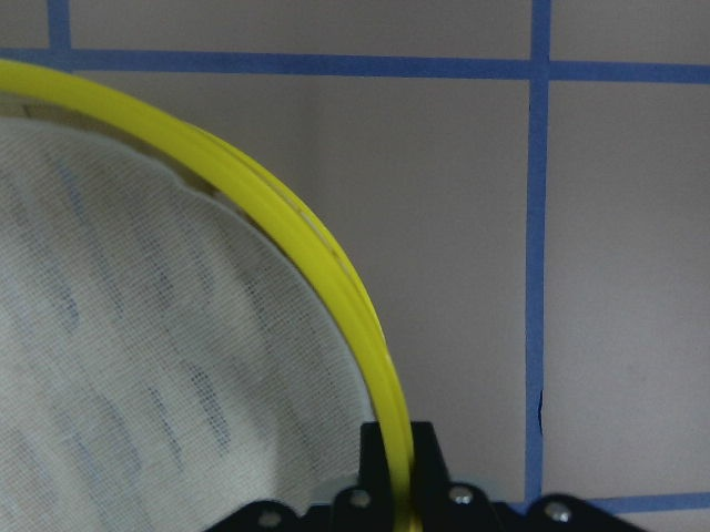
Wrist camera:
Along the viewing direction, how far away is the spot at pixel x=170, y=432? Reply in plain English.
Estimated at 16.6 centimeters.
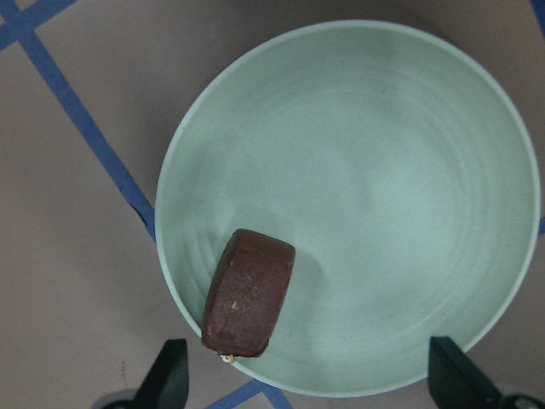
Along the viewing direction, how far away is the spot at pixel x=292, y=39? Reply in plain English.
Estimated at 18.0 centimeters.
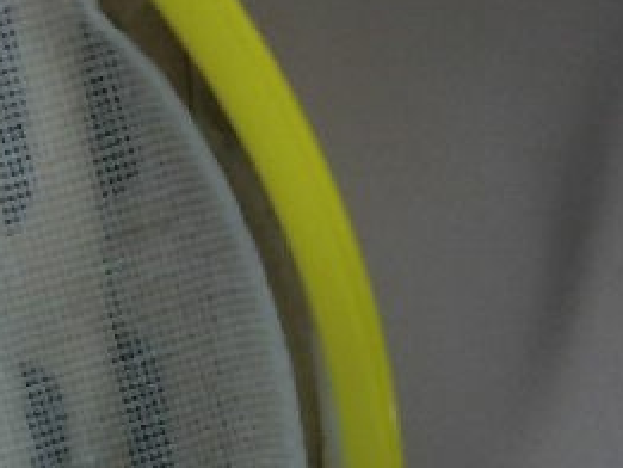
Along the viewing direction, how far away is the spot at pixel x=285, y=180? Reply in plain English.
Estimated at 12.6 centimeters.
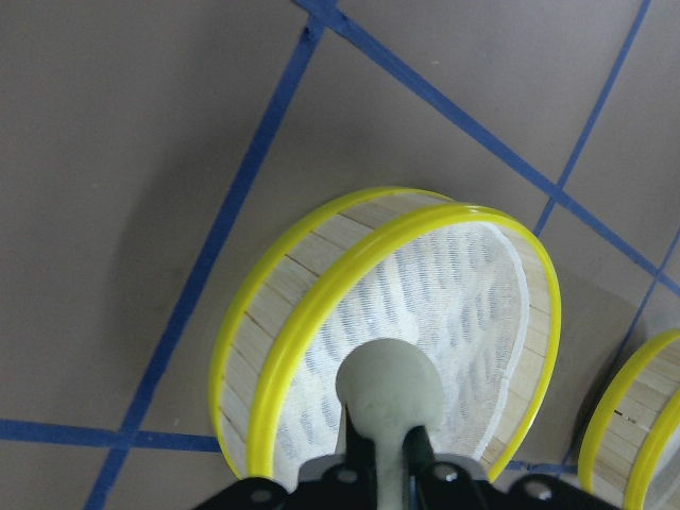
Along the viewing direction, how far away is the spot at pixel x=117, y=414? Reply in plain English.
Estimated at 24.6 centimeters.
